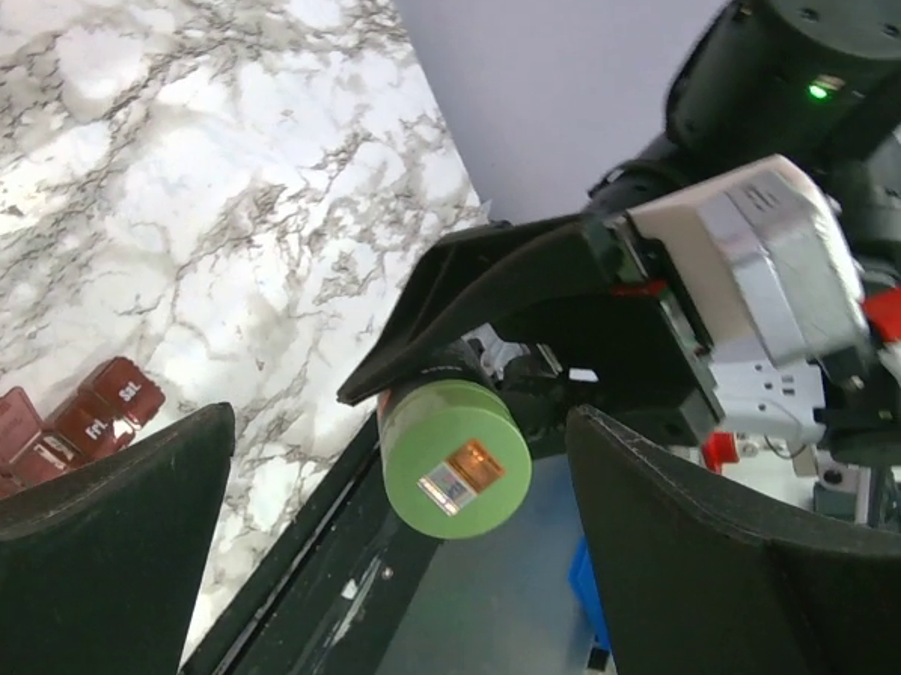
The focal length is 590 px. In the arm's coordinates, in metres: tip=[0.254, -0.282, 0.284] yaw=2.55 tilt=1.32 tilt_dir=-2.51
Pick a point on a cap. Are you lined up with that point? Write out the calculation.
Cap: at (457, 457)
Going straight down, the gripper lands at: (20, 463)
Error right in the picture ≈ 0.047 m
Error up in the picture ≈ -0.007 m
Picture right, in the arm's axes = (cos(yaw), sin(yaw)) = (cos(2.55), sin(2.55)) = (-0.830, 0.558)
Picture up, in the arm's axes = (-sin(yaw), cos(yaw)) = (-0.558, -0.830)
Move = error right · picture right + error up · picture up = 0.047 · (-0.830, 0.558) + (-0.007) · (-0.558, -0.830) = (-0.035, 0.032) m
New position = tip + move = (0.254, -0.282) + (-0.035, 0.032) = (0.219, -0.250) m
Distance to move = √((-0.035)² + 0.032²) = 0.047 m
Lined up (within 0.02 m)? 0.047 ≥ 0.02, so no
